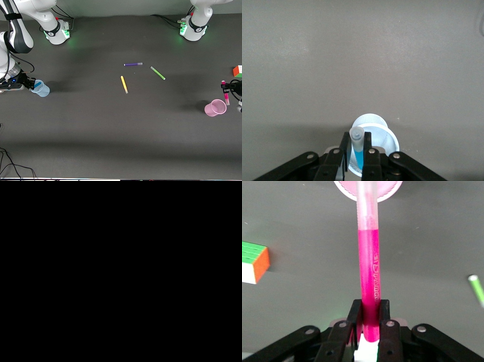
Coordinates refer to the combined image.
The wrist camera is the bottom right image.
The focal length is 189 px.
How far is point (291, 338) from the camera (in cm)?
10.4
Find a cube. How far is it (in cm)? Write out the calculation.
Location: (247, 261)
Opposite edges: (243, 281), (251, 243)
Size in the image = sqrt((251 - 243)**2 + (281 - 243)**2) = 39 px
Actual size ~ 8.3 cm
Distance from the camera = focal length * actual size / size in the image = 189 * 8.3 / 39 = 40.2 cm
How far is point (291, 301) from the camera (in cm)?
52.8
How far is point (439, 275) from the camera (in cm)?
45.7
